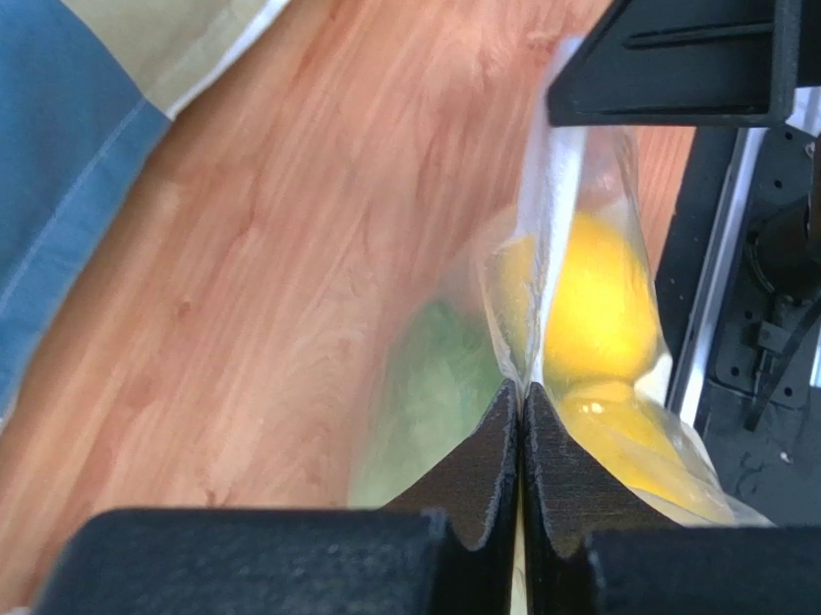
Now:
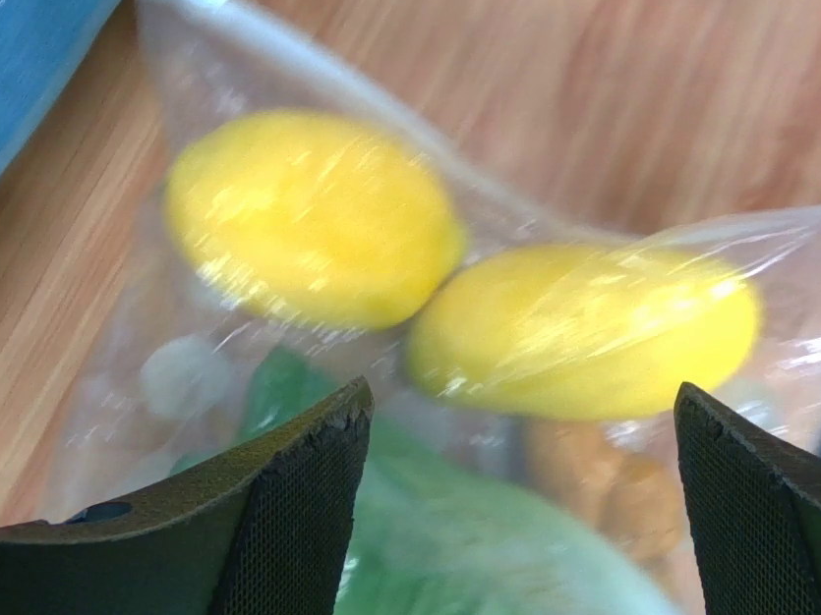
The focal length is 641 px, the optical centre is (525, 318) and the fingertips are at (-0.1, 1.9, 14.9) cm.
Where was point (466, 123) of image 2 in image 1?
[356, 219]
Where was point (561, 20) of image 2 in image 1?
[411, 149]
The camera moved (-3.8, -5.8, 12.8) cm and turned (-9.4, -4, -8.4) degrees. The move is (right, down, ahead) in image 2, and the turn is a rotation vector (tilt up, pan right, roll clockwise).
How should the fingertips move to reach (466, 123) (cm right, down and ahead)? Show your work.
Same point in image 1: (356, 219)
Lens distortion: small
Without the rotation = (356, 219) rotated by (9.4, 4, 8.4) degrees = (421, 89)
Shift in x = 421 - 466 = -45 px
Pixels from centre = 421 - 525 = -104 px
Depth = (focal length * move right - pixels from centre * move ahead) / shift = (641 * (-3.8) - (-104) * 12.8) / (-45) = (-2435.8 - (-1331.2)) / (-45) = -1104.6 / (-45) = 24.5 cm
Right of the camera = (x - centre x) * depth / focal length = (466 - 525) * 24.5 / 641 = -2.3 cm
Down from the camera = (y - centre y) * depth / focal length = (123 - 318) * 24.5 / 641 = -7.5 cm
From the fingertips = (right, down, depth) - fingertips = (-2.3, -7.5, 24.5) - (-0.1, 1.9, 14.9) = (-2.2, -9.4, 9.6) cm
Between the fingers? no
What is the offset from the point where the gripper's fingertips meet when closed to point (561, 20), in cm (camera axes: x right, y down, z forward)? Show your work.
Same point in image 1: (411, 149)
Lens distortion: small
Without the rotation = (411, 149) rotated by (9.4, 4, 8.4) degrees = (486, 20)
Shift in x = 486 - 561 = -75 px
Pixels from centre = 486 - 525 = -39 px
Depth = (focal length * move right - pixels from centre * move ahead) / shift = (641 * (-3.8) - (-39) * 12.8) / (-75) = (-2435.8 - (-499.2)) / (-75) = -1936.6 / (-75) = 25.8 cm
Right of the camera: about 1.5 cm
Down from the camera: about -12.2 cm
From the fingertips = (right, down, depth) - fingertips = (1.5, -12.2, 25.8) - (-0.1, 1.9, 14.9) = (1.6, -14.1, 10.9) cm
Between the fingers? no
